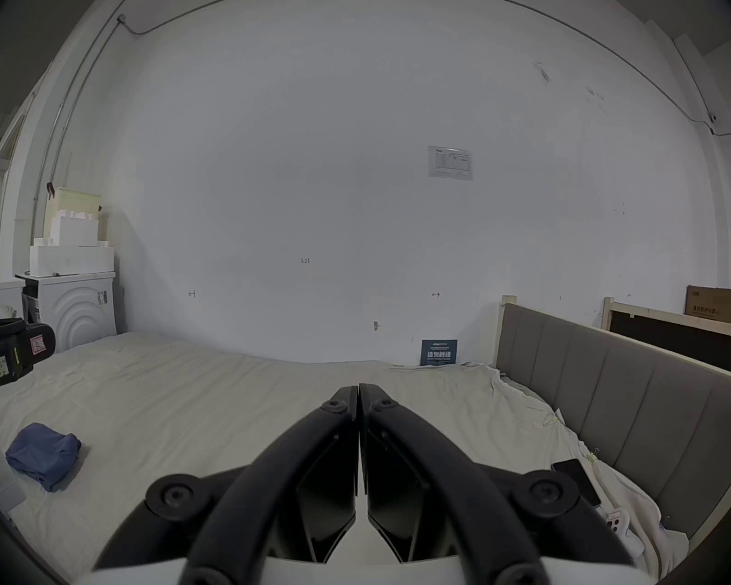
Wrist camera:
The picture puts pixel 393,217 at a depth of 1140 millimeters.
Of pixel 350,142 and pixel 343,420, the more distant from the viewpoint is pixel 350,142.
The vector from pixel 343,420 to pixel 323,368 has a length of 1065 millimeters.
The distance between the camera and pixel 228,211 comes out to 1142 millimeters.
